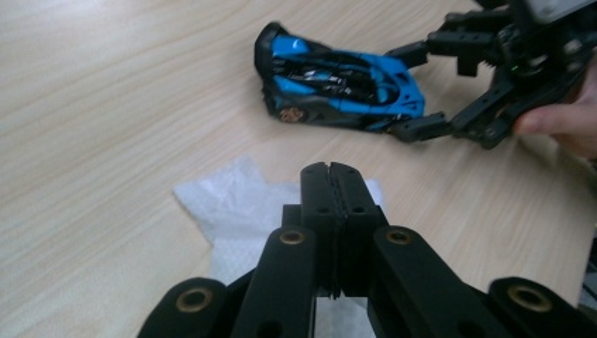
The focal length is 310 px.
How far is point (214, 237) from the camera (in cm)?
18.4
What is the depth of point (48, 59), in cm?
19.6
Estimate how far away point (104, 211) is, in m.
0.171
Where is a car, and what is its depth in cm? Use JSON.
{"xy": [330, 88], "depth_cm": 22.3}
